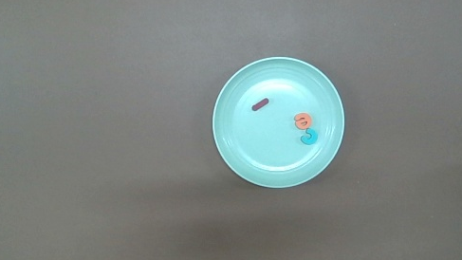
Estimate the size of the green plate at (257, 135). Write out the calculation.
Real size ≈ 19.7 cm
Edge pixels: (212, 122), (343, 122)
Size in pixels = 343 − 212 = 131 px
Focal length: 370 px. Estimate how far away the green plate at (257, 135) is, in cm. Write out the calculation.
Distance from the camera = focal length × real size / size in pixels = 370 × 19.7 / 131 = 55.6 cm
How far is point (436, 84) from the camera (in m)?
0.565
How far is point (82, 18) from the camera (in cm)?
56.4
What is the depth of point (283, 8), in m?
0.556
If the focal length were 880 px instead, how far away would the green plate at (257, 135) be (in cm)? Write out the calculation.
Distance from the camera = focal length × real size / size in pixels = 880 × 19.7 / 131 = 132.3 cm
